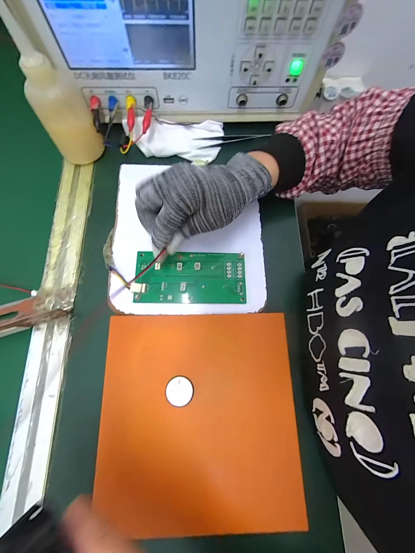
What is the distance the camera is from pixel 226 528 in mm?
211

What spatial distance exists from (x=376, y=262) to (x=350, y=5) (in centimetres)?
26.7

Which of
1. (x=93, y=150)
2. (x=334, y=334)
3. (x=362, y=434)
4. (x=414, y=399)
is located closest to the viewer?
(x=414, y=399)

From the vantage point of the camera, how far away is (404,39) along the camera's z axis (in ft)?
1.351

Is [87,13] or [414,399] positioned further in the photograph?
[87,13]

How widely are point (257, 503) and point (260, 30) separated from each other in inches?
19.54

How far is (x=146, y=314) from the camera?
0.269 metres

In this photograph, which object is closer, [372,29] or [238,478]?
[238,478]

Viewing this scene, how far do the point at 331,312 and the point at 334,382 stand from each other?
0.063 m

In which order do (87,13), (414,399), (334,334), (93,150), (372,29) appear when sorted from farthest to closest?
(372,29)
(93,150)
(87,13)
(334,334)
(414,399)

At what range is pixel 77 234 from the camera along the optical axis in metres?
0.313

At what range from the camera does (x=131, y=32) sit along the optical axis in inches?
10.20

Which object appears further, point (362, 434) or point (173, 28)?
point (173, 28)

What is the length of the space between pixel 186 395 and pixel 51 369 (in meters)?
0.162

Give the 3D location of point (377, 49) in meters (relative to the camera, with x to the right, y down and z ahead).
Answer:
(0.315, -0.422, 0.424)

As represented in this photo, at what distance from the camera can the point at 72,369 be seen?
0.876 ft

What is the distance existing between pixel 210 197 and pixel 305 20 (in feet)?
0.792

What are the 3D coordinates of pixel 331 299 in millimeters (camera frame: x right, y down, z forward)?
(123, 23, 226)

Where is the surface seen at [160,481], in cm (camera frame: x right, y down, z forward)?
(-4.4, 19.3, 21.5)

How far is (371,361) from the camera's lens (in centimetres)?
18.6

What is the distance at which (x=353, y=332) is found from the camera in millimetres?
202

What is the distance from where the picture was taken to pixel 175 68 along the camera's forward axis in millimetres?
293

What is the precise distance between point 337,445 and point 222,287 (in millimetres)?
183
